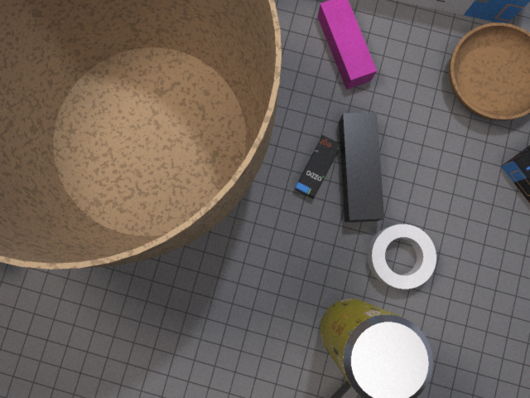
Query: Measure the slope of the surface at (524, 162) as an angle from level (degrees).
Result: Roughly 0 deg
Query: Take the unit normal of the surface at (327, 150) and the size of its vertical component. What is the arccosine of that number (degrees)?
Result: Roughly 0 deg
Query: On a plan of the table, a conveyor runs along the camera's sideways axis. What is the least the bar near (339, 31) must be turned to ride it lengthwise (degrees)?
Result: Roughly 70 deg
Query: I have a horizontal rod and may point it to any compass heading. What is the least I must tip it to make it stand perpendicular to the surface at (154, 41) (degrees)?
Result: Roughly 18 deg
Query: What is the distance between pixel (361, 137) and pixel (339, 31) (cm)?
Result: Roughly 9.5 centimetres
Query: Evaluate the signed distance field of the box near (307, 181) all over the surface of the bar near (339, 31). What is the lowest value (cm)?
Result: Roughly 5.1 centimetres
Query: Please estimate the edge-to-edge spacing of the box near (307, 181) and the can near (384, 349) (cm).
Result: Roughly 9.0 centimetres
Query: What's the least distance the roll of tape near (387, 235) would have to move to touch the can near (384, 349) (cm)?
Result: Roughly 2.2 centimetres
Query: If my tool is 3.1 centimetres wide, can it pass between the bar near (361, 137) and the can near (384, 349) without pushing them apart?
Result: Yes
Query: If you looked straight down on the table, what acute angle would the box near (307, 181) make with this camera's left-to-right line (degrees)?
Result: Roughly 62 deg
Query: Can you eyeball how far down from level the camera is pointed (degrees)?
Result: Roughly 83 deg
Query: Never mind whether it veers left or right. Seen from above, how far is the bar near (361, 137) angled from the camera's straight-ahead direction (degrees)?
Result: Roughly 2 deg
